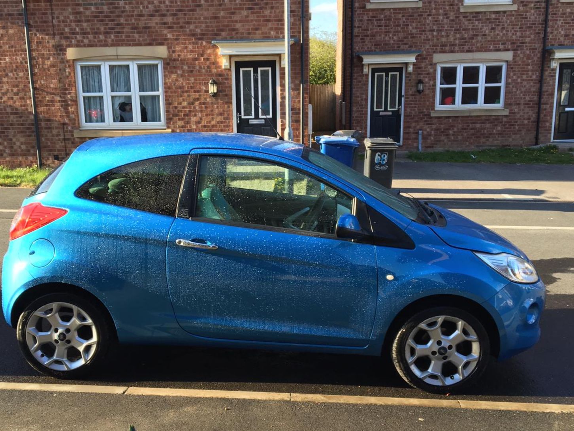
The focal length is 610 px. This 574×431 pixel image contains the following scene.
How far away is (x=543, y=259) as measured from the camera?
7740 millimetres

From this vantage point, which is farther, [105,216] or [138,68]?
[138,68]

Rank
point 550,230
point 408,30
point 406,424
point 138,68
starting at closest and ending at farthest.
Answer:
point 406,424, point 550,230, point 138,68, point 408,30

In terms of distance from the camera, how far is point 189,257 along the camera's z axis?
399 centimetres

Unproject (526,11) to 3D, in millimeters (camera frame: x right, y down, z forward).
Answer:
(6972, -5940, 18047)

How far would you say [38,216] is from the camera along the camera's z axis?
13.6 feet

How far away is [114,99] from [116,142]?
36.9 feet

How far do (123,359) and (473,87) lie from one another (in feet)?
53.9

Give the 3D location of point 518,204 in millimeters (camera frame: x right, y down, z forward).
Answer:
(4394, -202, 11610)

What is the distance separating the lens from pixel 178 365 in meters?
4.49

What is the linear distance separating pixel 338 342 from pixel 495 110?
16.2m

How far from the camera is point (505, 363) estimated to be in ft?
15.1

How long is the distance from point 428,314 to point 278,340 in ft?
3.33

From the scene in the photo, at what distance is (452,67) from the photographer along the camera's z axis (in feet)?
60.6

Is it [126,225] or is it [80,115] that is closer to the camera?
[126,225]

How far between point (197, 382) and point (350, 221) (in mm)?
1561

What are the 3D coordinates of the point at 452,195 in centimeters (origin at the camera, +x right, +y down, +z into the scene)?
(335, -41, 1239)

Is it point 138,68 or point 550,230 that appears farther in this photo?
point 138,68

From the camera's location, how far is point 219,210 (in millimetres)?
4091

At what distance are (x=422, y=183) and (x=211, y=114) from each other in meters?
5.32

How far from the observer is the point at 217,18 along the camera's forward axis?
1441 centimetres

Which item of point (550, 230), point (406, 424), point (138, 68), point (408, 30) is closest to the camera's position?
point (406, 424)

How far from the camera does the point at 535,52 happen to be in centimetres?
1825
